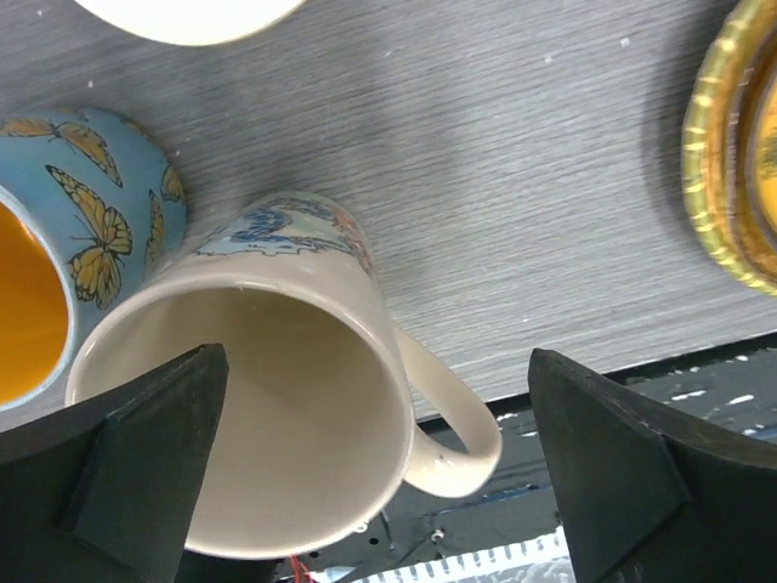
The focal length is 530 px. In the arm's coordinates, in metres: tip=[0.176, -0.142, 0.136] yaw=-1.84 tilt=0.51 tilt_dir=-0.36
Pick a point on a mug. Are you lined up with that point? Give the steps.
Mug: at (289, 448)
Where the gripper would land: (373, 357)
Error right in the image ≈ -0.029 m
Error up in the image ≈ -0.048 m
Image right, in the arm's axes = (cos(yaw), sin(yaw)) = (cos(-1.84), sin(-1.84)) = (-0.266, -0.964)
Image up, in the arm's axes = (-sin(yaw), cos(yaw)) = (0.964, -0.266)
Move = error right · image right + error up · image up = -0.029 · (-0.266, -0.964) + (-0.048) · (0.964, -0.266) = (-0.039, 0.041) m
Target = tip + move = (0.176, -0.142) + (-0.039, 0.041) = (0.137, -0.101) m
Distance to move = √((-0.039)² + 0.041²) = 0.057 m
Lined up (within 0.02 m)? 0.057 ≥ 0.02, so no
